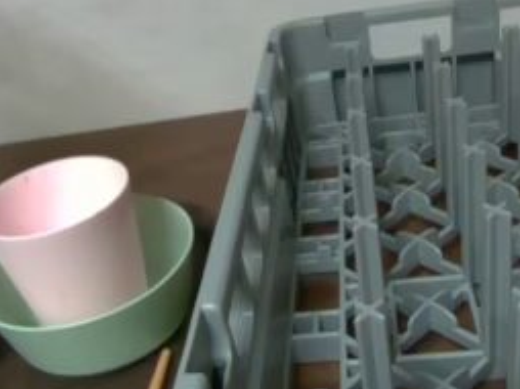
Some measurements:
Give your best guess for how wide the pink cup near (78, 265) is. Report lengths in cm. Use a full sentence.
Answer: A grasp on the pink cup near (78, 265) requires a jaw opening of about 6.5 cm.
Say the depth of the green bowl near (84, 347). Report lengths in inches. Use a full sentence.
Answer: The green bowl near (84, 347) has a depth from the camera of 12.4 in.
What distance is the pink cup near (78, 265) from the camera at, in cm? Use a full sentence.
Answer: The camera sees the pink cup near (78, 265) at a depth of 30.9 cm.
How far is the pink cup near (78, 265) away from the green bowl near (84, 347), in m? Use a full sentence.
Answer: The vector from the pink cup near (78, 265) to the green bowl near (84, 347) has a length of 0.040 m.
